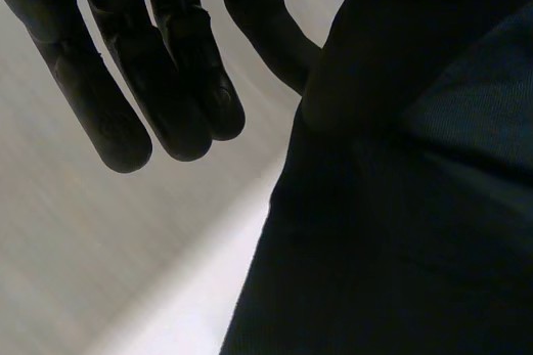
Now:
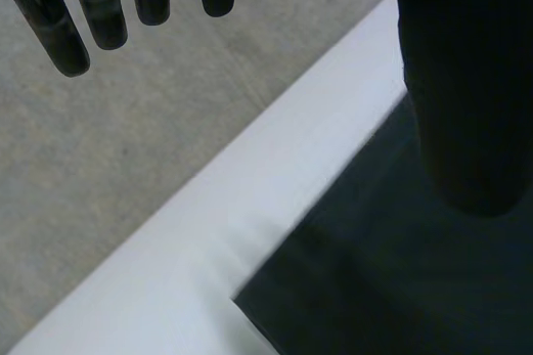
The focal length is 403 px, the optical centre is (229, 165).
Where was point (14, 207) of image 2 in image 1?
[49, 250]
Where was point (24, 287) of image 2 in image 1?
[57, 331]
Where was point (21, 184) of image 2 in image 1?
[56, 228]
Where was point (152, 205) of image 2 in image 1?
[184, 243]
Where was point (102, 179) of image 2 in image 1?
[135, 219]
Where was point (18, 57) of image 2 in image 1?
[54, 102]
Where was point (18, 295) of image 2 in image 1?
[52, 338]
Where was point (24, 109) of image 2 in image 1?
[58, 154]
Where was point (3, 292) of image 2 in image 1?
[37, 336]
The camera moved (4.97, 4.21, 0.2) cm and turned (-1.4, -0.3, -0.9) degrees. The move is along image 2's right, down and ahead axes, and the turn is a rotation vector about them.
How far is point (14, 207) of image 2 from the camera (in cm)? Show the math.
In image 1: (49, 250)
Lens distortion: small
Corrected for the turn = (49, 250) rotated by (1.4, 0.3, 0.9) degrees = (51, 237)
Shift in x = 51 − 14 = 37 px
Pixels from centre = 51 − 229 = -178 px
Depth = (focal length × move right − pixels from centre × move ahead) / shift = (403 × 4.97 − (-178) × 0.2) / 37 = (2002.91 − (-35.6)) / 37 = 2038.51 / 37 = 55.1 cm
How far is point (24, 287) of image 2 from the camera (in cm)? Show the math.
In image 1: (57, 331)
Lens distortion: small
Corrected for the turn = (57, 331) rotated by (1.4, 0.3, 0.9) degrees = (59, 317)
Shift in x = 59 − 24 = 35 px
Pixels from centre = 59 − 229 = -170 px
Depth = (focal length × move right − pixels from centre × move ahead) / shift = (403 × 4.97 − (-170) × 0.2) / 35 = (2002.91 − (-34)) / 35 = 2036.91 / 35 = 58.2 cm
